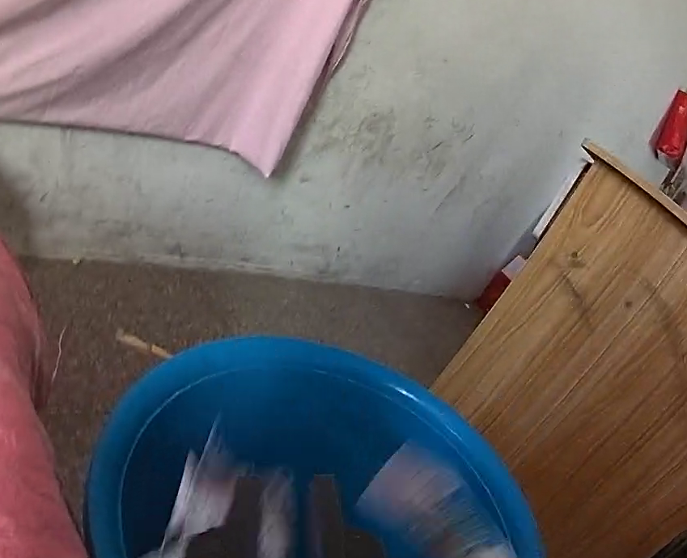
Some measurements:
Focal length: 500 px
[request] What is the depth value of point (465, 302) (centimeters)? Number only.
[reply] 206.6
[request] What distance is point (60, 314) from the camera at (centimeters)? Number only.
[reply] 88.0
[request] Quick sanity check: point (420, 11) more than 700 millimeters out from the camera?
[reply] Yep.
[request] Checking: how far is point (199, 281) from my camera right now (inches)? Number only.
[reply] 47.8
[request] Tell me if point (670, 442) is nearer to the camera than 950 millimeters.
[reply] Yep.
